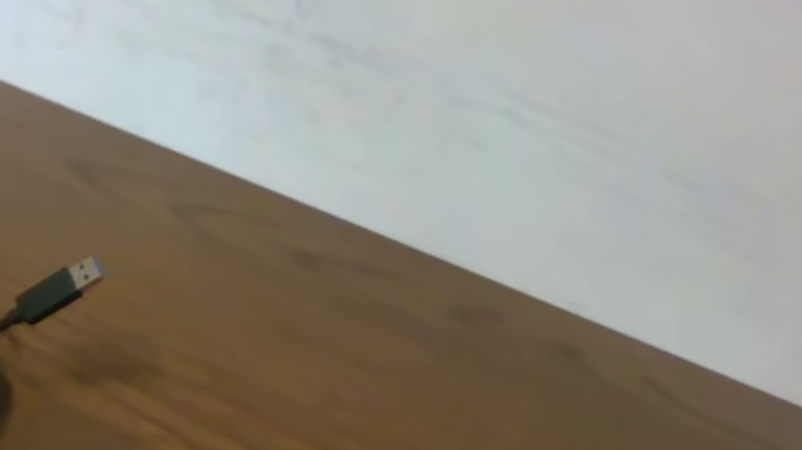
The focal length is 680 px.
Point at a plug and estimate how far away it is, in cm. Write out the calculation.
Pixel: (65, 281)
Edges: (11, 320), (99, 264)
Apparent size = sqrt((99 - 11)^2 + (320 - 264)^2) = 104 px
Actual size ≈ 4.7 cm
Depth = focal length * actual size / apparent size = 680 * 4.7 / 104 = 30.7 cm
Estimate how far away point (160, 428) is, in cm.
33.8
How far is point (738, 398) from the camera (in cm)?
57.7
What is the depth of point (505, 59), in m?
0.537
